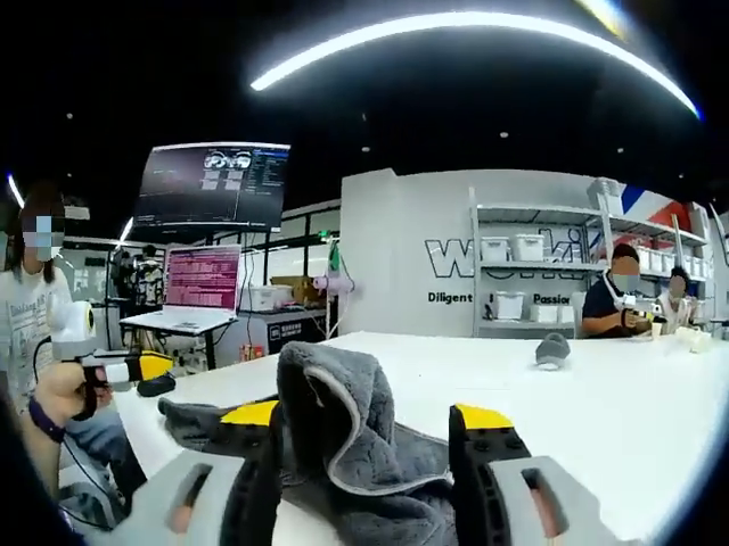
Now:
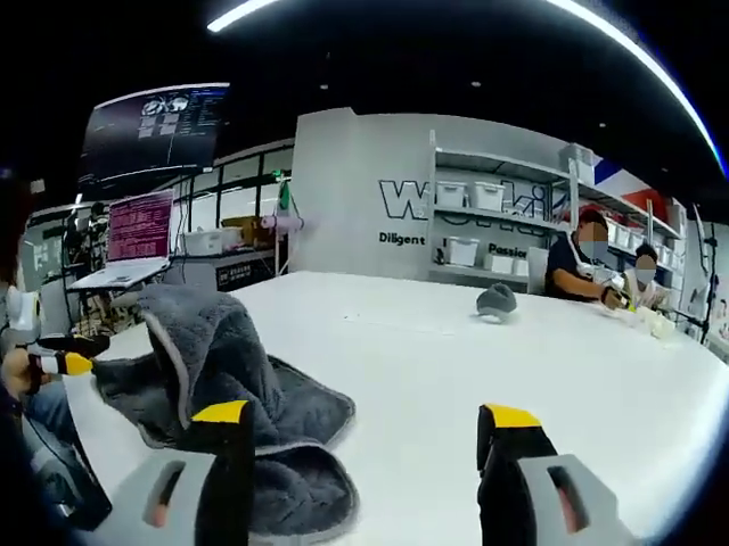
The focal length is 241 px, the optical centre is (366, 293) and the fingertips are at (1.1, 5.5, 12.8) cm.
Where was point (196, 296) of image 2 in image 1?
[351, 355]
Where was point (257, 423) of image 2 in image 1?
[389, 465]
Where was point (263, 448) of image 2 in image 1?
[394, 486]
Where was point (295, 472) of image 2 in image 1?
[424, 503]
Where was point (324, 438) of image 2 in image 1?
[439, 473]
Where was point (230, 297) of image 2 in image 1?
[372, 357]
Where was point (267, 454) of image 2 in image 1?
[399, 491]
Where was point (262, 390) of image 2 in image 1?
[389, 439]
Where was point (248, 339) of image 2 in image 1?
[385, 393]
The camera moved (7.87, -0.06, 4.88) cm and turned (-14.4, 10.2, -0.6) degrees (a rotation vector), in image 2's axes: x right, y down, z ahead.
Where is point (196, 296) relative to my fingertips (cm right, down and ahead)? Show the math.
In image 1: (351, 355)
Lens distortion: too large to triangulate
Depth by eye ≈ 14.7 cm
Right of the camera ≈ -12.7 cm
Down from the camera ≈ 0.2 cm
From the fingertips = (right, down, depth) - fingertips = (-12.7, 0.2, 14.7) - (1.1, 5.5, 12.8) = (-13.8, -5.3, 1.9) cm
Would closing now pinch that exact spot? no
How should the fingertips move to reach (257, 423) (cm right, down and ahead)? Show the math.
In image 1: (389, 465)
Lens distortion: too large to triangulate
Depth by eye ≈ 17.3 cm
Right of the camera ≈ -9.5 cm
Down from the camera ≈ 11.4 cm
From the fingertips = (right, down, depth) - fingertips = (-9.5, 11.4, 17.3) - (1.1, 5.5, 12.8) = (-10.6, 5.9, 4.5) cm
Would closing now pinch that exact spot? no
